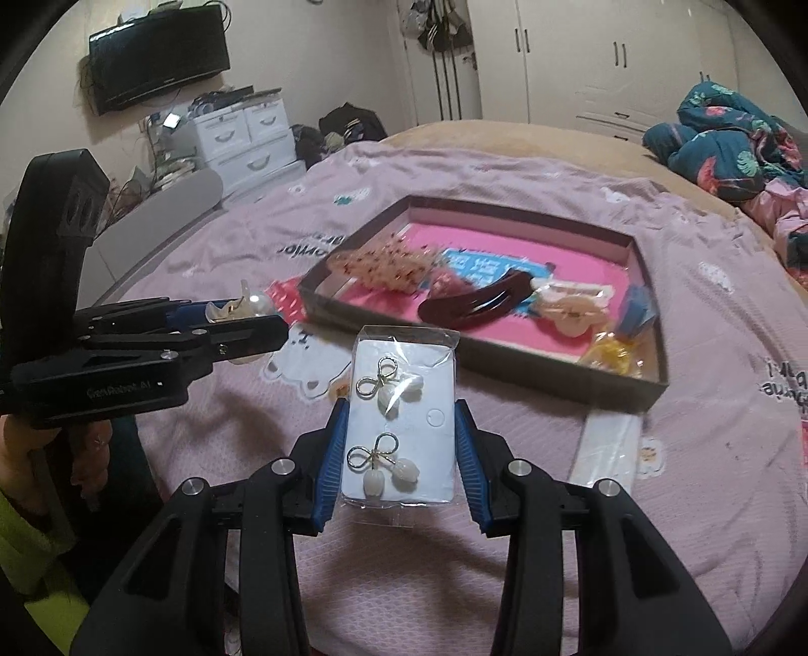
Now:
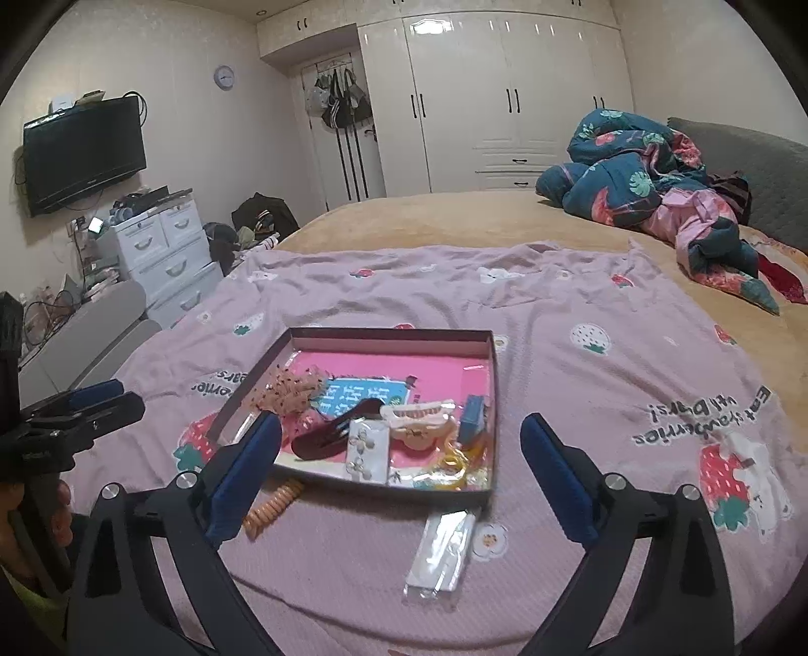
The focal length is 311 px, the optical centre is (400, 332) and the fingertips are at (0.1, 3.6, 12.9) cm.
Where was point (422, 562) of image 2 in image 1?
[585, 468]
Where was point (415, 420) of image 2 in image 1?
[574, 298]
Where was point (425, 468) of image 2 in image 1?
[579, 357]
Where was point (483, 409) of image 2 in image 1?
[648, 298]
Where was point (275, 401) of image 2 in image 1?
[387, 267]
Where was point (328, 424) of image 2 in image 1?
[467, 287]
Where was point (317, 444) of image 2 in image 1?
[449, 314]
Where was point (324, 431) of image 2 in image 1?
[460, 298]
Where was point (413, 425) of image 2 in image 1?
[573, 301]
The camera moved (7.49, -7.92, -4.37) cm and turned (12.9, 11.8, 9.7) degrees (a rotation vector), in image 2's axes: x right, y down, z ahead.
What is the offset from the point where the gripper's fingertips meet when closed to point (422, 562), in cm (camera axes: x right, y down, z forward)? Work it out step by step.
Same point in image 1: (585, 468)
Lens distortion: too large to triangulate
Depth by eye: about 18.8 cm
Right of the camera: about 1.7 cm
Down from the camera: about 17.6 cm
From the fingertips = (right, down, depth) - fingertips = (1.7, 17.6, 18.8) - (0.1, 3.6, 12.9) = (1.6, 14.0, 5.9) cm
Between the fingers? no
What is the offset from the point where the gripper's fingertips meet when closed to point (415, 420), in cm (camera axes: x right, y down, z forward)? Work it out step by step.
Same point in image 1: (574, 298)
Lens distortion: too large to triangulate
Depth by eye: about 29.0 cm
Right of the camera: about 1.4 cm
Down from the camera: about 8.5 cm
From the fingertips = (right, down, depth) - fingertips = (1.4, 8.5, 29.0) - (0.1, 3.6, 12.9) = (1.3, 4.9, 16.1) cm
Between the fingers? no
